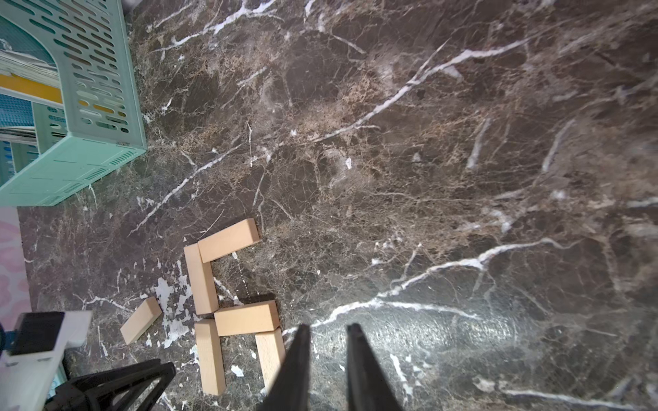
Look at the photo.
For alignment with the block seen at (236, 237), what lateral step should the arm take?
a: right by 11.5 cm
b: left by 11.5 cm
b
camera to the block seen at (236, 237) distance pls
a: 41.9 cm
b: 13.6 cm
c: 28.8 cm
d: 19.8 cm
c
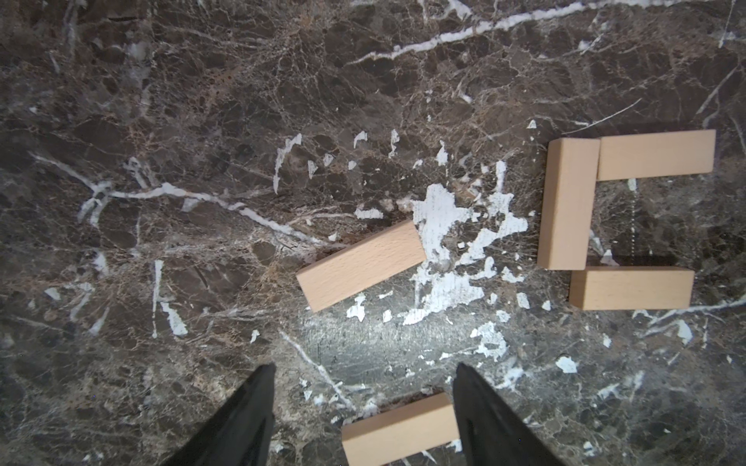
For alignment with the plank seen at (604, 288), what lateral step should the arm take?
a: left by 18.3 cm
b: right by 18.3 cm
b
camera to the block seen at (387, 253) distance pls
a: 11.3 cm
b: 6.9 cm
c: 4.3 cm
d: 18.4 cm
d
